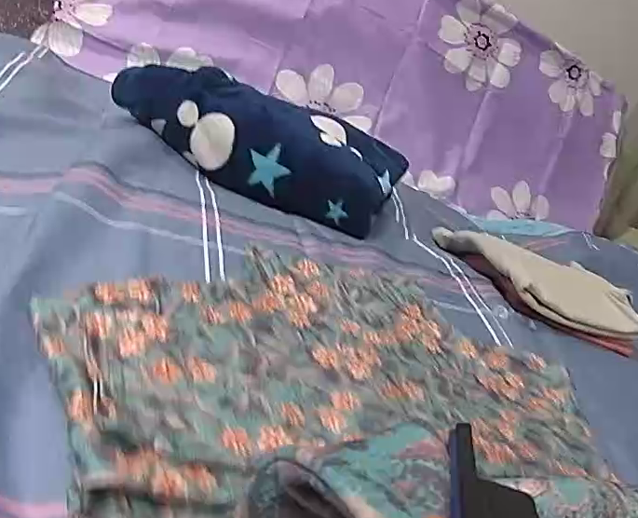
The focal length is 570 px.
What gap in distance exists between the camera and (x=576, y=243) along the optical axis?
1169 mm

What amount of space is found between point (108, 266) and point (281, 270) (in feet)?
0.536

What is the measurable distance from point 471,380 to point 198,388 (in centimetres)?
27.0

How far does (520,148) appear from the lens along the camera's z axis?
144.8 cm

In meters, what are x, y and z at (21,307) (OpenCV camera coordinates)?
(-0.197, 0.028, 0.338)

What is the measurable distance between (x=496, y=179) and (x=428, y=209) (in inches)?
19.85

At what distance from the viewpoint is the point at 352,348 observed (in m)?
0.459

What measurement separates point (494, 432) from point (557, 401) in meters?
0.109

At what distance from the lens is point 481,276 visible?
0.744m

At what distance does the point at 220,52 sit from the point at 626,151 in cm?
147.3

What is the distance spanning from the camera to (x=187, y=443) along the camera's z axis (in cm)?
30.2

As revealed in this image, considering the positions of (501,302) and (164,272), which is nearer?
(164,272)

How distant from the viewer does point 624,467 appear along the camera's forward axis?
1.566 feet

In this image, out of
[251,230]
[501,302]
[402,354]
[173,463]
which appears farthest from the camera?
[501,302]

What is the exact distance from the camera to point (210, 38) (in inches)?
44.70

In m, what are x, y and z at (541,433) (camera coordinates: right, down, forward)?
(0.192, 0.154, 0.457)

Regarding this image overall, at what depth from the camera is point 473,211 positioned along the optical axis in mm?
1383

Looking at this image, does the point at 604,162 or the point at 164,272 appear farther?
the point at 604,162

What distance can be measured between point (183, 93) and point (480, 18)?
978 millimetres

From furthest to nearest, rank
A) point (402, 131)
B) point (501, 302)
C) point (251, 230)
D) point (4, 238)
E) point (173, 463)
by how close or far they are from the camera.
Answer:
1. point (402, 131)
2. point (501, 302)
3. point (251, 230)
4. point (4, 238)
5. point (173, 463)

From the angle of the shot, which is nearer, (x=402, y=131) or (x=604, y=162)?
(x=402, y=131)

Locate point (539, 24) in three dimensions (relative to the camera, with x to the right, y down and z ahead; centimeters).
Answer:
(63.7, -72.9, 154.4)

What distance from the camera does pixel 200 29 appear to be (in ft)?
3.698
